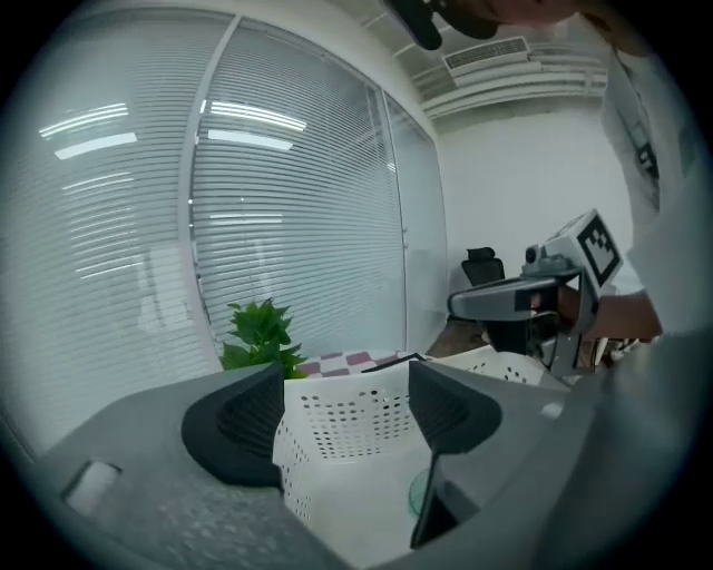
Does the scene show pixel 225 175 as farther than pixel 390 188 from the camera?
No

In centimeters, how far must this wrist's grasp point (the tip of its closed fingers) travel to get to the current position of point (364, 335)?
80.7

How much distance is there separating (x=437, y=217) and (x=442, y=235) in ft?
0.810

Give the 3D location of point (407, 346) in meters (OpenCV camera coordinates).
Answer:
(0.412, 0.511, 1.287)

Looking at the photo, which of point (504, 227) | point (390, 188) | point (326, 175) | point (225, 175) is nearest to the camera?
point (225, 175)

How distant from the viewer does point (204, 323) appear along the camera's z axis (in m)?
0.360

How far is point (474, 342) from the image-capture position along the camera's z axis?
168.1 centimetres

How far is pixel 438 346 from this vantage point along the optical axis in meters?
1.751

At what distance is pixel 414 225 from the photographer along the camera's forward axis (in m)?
1.214

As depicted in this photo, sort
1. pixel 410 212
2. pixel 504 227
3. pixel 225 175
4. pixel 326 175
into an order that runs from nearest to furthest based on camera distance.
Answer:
pixel 225 175 → pixel 326 175 → pixel 410 212 → pixel 504 227

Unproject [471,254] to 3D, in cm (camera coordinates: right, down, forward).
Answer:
(131.8, -34.0, 169.0)

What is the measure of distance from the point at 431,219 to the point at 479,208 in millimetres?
813

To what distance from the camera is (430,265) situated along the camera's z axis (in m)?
1.506

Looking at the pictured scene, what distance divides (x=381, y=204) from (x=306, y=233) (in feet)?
1.723

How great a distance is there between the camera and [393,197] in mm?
991

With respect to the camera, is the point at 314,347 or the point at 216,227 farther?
the point at 314,347

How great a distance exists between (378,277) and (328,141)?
2.361 feet

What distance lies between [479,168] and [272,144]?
7.481 ft

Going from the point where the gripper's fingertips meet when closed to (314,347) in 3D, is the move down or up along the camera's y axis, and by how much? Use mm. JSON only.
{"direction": "down", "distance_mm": 208}

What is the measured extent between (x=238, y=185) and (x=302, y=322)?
1.678 feet

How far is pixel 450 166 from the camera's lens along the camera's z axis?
1.698 m

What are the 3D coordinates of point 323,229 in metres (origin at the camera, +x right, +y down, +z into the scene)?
(-0.131, -0.217, 0.648)

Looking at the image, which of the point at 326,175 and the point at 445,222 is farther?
the point at 445,222

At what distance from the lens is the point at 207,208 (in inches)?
13.91

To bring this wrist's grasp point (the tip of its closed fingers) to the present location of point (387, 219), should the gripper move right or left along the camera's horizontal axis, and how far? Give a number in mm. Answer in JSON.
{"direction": "right", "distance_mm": 173}

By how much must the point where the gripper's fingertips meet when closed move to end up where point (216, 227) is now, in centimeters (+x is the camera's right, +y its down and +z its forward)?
(-40.0, -21.2, 27.0)

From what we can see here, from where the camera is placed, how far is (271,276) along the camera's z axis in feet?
1.686
